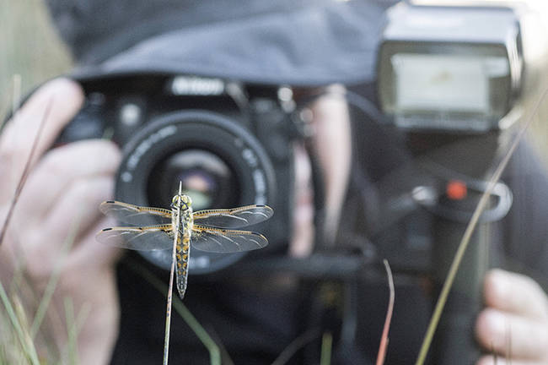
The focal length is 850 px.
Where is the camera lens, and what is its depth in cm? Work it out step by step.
Location: (194, 180)
Opposite edges: (149, 177), (239, 184)
Apparent size = sqrt((239 - 149)^2 + (184 - 177)^2) = 90 px
True size: about 4.4 cm
Depth = focal length * true size / apparent size = 850 * 4.4 / 90 = 41.6 cm
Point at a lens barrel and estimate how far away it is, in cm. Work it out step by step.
Location: (200, 171)
Opposite edges: (122, 160), (276, 184)
Apparent size = sqrt((276 - 122)^2 + (184 - 160)^2) = 156 px
True size: about 7.6 cm
Depth = focal length * true size / apparent size = 850 * 7.6 / 156 = 41.4 cm
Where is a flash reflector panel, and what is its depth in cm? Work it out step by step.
Location: (448, 67)
Opposite edges: (379, 75), (521, 58)
Apparent size = sqrt((521 - 379)^2 + (75 - 58)^2) = 143 px
True size: about 7.6 cm
Depth = focal length * true size / apparent size = 850 * 7.6 / 143 = 45.2 cm
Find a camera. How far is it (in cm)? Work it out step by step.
Location: (195, 146)
Opposite edges: (85, 102), (291, 187)
Apparent size = sqrt((291 - 85)^2 + (187 - 102)^2) = 223 px
True size: about 11.1 cm
Depth = focal length * true size / apparent size = 850 * 11.1 / 223 = 42.3 cm
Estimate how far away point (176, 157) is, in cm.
41.8
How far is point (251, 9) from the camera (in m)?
0.600
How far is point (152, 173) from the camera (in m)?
0.417
